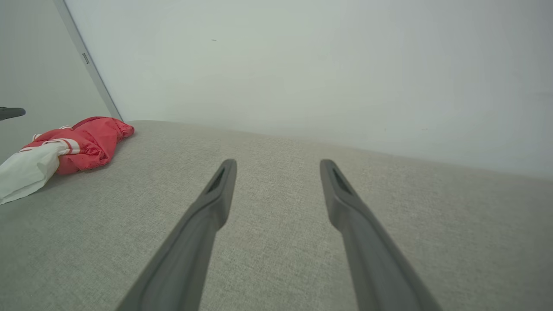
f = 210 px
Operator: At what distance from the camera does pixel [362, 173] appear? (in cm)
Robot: 28.1 centimetres
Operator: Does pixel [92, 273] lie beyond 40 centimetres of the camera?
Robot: No
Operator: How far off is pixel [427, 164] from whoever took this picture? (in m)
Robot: 0.297 metres
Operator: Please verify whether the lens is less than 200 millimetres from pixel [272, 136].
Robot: No
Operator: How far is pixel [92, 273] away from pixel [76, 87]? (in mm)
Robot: 861 millimetres
